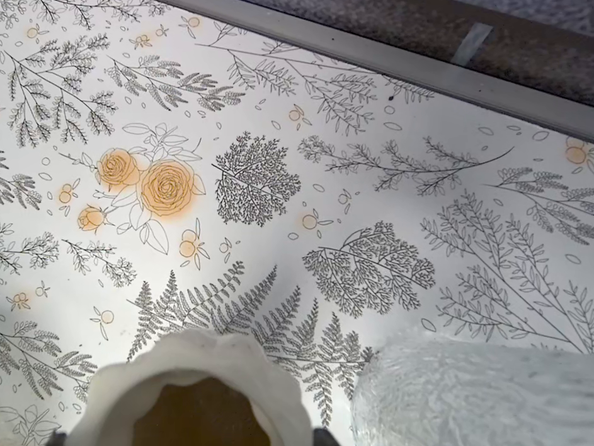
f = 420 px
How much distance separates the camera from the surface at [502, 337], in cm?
The surface at [502, 337] sits about 28.1 centimeters away.
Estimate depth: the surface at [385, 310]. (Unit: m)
About 0.278 meters from the camera.
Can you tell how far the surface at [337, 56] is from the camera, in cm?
33.1 centimeters or so.
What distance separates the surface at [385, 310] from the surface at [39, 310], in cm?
Somewhere around 22.2 centimeters.
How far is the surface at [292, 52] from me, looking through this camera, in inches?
Depth: 12.4 inches.
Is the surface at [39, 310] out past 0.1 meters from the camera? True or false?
true
